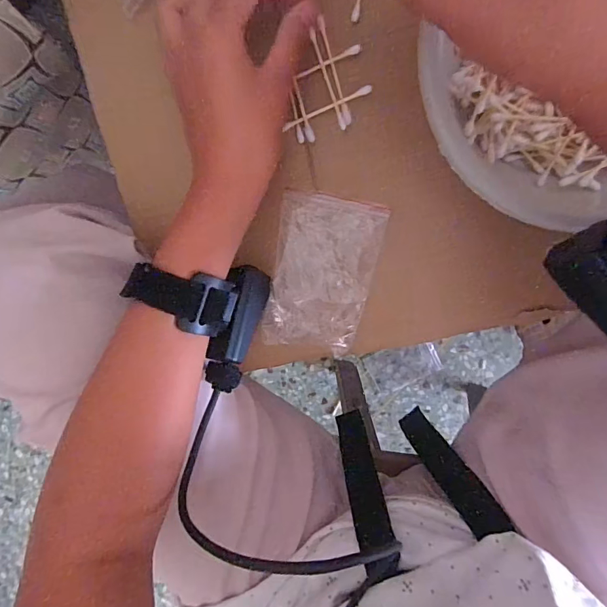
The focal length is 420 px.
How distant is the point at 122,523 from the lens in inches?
9.01

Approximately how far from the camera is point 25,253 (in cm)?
24.2

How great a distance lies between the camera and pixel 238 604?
326 mm

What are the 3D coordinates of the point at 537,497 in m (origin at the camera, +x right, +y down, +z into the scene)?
(0.177, 0.146, 0.317)

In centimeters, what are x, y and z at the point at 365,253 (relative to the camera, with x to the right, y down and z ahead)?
(4.6, -3.7, 31.1)

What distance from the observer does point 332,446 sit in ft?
1.479

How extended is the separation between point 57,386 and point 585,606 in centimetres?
37.3

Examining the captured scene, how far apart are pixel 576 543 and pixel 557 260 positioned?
8.41 inches

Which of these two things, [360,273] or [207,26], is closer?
[207,26]

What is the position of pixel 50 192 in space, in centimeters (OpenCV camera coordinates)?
(-31.0, -13.6, 51.3)

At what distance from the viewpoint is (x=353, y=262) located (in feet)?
1.025

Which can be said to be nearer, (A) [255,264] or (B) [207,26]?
(B) [207,26]

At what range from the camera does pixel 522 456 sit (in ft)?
1.097

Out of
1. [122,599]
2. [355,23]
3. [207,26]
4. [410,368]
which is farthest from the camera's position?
[410,368]

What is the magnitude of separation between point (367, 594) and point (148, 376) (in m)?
0.214

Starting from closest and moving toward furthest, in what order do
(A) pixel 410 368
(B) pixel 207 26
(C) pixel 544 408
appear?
(B) pixel 207 26 < (C) pixel 544 408 < (A) pixel 410 368

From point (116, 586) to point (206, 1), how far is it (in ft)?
1.066

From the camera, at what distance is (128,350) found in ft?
0.837

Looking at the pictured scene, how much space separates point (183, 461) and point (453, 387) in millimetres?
615

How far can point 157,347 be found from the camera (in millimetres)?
261

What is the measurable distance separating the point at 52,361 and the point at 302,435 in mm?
222

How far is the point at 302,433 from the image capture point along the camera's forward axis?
0.393 m

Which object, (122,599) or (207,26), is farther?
(207,26)
